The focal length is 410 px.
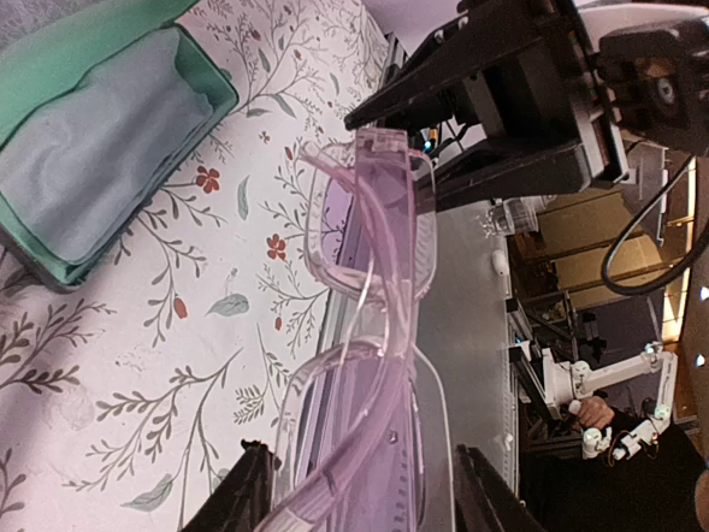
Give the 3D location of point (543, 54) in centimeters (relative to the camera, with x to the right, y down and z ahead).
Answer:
(7.1, -8.0, 13.0)

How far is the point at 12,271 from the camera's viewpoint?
12.1cm

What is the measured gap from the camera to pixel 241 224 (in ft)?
0.781

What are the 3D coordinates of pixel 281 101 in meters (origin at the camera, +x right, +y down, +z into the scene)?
(-0.058, -0.129, 0.302)

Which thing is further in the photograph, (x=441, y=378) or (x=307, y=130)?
(x=441, y=378)

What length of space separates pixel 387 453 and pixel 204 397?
5.12 inches

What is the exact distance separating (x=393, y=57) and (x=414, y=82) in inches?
20.06

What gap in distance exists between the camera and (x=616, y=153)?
0.145 m

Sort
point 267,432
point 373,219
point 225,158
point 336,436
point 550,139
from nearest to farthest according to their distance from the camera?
point 336,436
point 373,219
point 550,139
point 267,432
point 225,158

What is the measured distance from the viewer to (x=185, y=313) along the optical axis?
0.190 meters

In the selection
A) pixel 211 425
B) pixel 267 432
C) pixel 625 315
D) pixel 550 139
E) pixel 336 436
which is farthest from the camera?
pixel 625 315

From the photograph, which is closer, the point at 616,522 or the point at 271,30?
the point at 271,30

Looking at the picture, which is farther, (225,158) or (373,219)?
(225,158)

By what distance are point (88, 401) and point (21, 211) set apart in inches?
3.17

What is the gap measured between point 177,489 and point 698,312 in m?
5.438

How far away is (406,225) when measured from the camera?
4.88 inches

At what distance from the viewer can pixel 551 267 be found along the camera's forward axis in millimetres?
4827

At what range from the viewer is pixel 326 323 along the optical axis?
0.285 meters

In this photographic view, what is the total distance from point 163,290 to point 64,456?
0.090 m

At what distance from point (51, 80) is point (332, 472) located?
0.163 m

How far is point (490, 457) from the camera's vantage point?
1.684ft

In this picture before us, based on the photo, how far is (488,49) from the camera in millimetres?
128

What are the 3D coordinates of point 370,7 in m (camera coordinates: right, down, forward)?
(0.024, -0.415, 0.572)
